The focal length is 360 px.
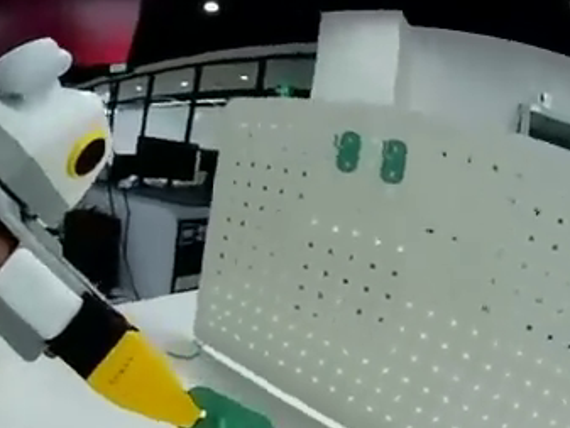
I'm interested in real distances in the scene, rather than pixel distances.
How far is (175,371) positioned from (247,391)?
0.103 metres

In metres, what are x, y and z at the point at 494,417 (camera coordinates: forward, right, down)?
(0.280, 0.230, 0.190)

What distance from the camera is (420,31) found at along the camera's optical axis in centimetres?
262.1

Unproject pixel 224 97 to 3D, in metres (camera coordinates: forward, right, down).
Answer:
(4.275, -0.703, -1.478)

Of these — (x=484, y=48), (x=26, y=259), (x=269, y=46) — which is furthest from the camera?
(x=269, y=46)

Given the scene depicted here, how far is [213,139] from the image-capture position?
433.8 centimetres

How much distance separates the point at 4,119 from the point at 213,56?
4790 mm

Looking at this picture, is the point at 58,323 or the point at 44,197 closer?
the point at 58,323

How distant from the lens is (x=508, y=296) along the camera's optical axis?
0.289 meters

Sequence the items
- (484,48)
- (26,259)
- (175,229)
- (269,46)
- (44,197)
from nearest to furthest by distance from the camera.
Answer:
1. (26,259)
2. (44,197)
3. (175,229)
4. (484,48)
5. (269,46)

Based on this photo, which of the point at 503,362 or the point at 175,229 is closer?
the point at 503,362

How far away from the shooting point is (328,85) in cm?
276.2

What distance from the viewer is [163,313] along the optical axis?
0.597 metres

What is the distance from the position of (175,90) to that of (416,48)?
3.390 m

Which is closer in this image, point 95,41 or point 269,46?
point 95,41

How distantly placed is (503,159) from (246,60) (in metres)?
4.267

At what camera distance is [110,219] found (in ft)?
7.745

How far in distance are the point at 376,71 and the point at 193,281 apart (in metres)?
2.090

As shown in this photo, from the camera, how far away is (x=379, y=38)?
2.531 m

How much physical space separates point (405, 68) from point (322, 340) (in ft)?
8.965

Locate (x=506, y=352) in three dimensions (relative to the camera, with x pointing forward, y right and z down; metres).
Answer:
(0.284, 0.225, 0.120)

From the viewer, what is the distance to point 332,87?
2744mm

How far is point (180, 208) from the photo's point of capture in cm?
217.9
